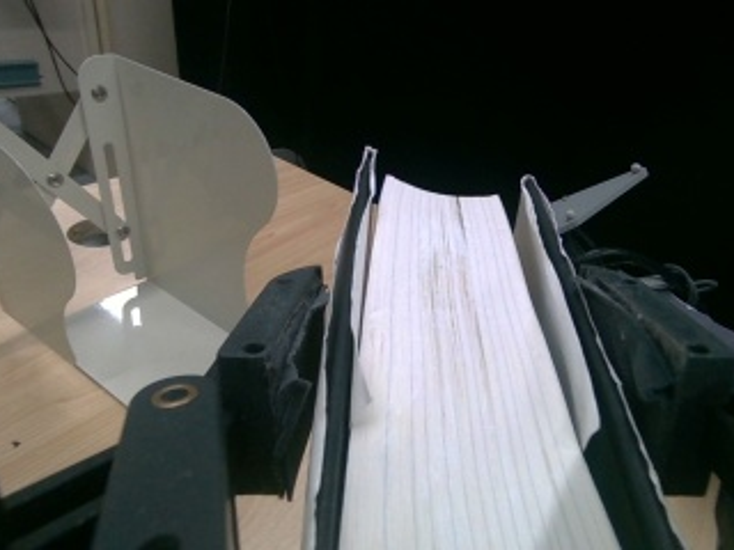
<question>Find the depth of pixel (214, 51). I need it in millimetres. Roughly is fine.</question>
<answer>1408 mm</answer>
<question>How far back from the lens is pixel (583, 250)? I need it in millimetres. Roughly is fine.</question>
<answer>311 mm</answer>
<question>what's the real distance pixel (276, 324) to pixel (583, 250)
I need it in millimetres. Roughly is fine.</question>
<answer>278 mm</answer>
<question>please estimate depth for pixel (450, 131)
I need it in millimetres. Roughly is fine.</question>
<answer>1095 mm</answer>
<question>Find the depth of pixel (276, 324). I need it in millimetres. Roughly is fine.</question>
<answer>81 mm</answer>
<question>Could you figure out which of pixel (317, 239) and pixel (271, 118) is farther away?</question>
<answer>pixel (271, 118)</answer>
